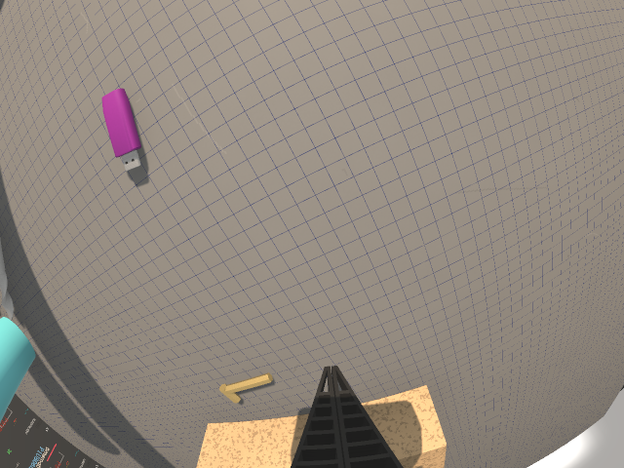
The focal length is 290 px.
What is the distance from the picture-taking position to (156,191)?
11.1 cm

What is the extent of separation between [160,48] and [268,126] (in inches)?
2.23

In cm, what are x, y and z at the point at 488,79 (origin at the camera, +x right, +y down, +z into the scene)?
(7.3, -6.4, 9.2)

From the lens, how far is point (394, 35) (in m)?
0.09

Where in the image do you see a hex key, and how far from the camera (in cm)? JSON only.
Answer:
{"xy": [243, 385], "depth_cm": 15.3}

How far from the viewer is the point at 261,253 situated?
12.3cm

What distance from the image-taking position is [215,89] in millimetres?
95

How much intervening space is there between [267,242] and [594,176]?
183mm

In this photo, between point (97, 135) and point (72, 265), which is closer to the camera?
point (97, 135)

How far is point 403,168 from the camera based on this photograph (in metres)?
0.11

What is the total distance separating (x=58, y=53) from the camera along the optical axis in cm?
8.1

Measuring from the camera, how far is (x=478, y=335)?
5.77 inches

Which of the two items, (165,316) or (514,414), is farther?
(514,414)

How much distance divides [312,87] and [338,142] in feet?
0.08

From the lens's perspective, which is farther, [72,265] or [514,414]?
[514,414]

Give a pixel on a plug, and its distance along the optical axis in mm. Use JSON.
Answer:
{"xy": [122, 128], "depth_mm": 92}

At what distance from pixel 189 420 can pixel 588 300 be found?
0.32m

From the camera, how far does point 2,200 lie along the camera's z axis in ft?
0.35

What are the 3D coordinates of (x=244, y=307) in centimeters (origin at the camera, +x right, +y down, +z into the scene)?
(-3.3, 3.6, 13.4)

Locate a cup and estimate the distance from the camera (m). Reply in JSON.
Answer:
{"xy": [15, 362], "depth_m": 0.134}
